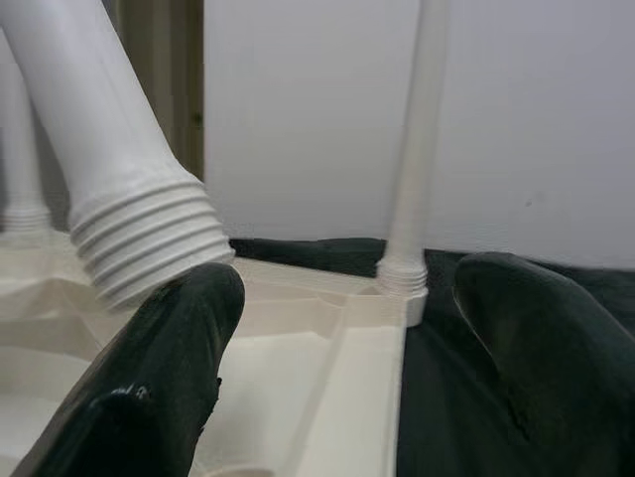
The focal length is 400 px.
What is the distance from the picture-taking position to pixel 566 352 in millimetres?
65

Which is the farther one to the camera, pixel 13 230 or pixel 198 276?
pixel 13 230

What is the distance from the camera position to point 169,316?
2.75 inches

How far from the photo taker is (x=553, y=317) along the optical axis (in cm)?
6.9

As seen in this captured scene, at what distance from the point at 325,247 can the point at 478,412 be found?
11.30 inches

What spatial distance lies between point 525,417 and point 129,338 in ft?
0.235

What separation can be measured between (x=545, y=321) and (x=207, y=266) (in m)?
0.072

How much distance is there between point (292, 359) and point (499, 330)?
25.3 cm

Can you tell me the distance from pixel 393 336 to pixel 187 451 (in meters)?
0.278

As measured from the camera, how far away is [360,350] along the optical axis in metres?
0.317

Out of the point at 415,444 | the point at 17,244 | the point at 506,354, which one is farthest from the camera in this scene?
the point at 17,244

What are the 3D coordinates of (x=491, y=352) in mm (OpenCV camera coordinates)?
(38, 26, 87)

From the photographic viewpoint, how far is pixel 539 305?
0.073m

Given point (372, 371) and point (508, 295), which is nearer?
point (508, 295)

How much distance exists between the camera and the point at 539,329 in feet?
0.232

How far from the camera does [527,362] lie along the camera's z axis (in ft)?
0.237

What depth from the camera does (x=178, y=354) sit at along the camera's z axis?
0.065 metres

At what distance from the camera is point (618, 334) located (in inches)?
2.48

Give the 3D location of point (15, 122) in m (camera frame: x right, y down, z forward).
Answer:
(-0.370, -0.134, 0.488)

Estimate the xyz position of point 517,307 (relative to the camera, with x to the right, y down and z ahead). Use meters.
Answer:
(0.039, 0.015, 0.077)

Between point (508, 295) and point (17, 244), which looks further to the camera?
point (17, 244)

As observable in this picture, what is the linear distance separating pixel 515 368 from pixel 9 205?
573mm

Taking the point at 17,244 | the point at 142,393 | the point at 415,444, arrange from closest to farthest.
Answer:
the point at 142,393 < the point at 415,444 < the point at 17,244
